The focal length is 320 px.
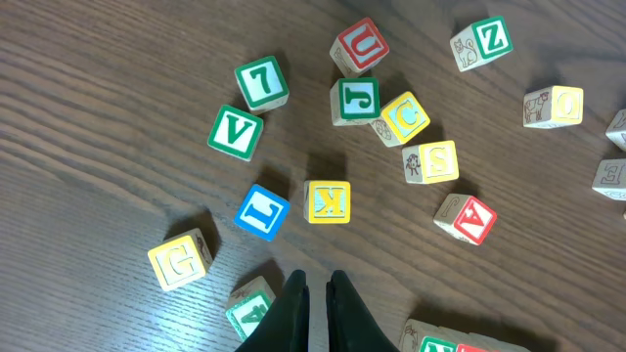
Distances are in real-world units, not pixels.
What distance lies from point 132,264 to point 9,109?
13.8 cm

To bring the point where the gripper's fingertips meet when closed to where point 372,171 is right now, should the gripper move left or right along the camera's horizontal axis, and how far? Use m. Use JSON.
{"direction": "right", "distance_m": 0.048}

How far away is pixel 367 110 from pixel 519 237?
0.616ft

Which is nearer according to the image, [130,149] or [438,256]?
[130,149]

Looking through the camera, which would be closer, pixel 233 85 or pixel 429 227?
pixel 233 85

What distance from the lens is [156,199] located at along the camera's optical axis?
0.776ft

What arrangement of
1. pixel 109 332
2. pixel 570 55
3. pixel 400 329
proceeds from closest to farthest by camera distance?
pixel 109 332, pixel 400 329, pixel 570 55

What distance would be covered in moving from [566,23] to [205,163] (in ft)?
1.138

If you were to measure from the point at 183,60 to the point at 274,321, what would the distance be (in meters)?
0.230

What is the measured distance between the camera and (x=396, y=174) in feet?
0.874

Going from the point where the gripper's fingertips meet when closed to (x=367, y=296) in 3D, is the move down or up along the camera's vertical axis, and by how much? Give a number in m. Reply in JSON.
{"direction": "down", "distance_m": 0.066}

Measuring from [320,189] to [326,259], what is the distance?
0.066 m

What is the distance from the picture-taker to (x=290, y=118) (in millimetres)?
252

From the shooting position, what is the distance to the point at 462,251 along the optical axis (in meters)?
0.276

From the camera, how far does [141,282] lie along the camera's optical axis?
0.235m

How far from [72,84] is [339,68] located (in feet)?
0.651

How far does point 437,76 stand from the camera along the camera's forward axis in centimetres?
27.2

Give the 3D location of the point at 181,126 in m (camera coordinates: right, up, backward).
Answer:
(-0.101, 0.038, -0.239)

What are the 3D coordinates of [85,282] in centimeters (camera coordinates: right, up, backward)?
(-16.7, -7.7, -22.9)

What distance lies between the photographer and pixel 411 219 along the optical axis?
269mm

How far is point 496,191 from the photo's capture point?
11.08 inches

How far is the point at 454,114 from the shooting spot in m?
0.275

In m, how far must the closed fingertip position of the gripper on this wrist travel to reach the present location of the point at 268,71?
0.166

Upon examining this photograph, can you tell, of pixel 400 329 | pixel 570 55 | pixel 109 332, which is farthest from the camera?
pixel 570 55

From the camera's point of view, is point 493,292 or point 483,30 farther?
point 493,292

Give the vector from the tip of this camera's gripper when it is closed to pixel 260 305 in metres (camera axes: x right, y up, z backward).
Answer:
(-0.037, -0.056, -0.124)

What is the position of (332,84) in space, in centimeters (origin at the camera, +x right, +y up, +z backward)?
(1.3, 7.4, -25.7)
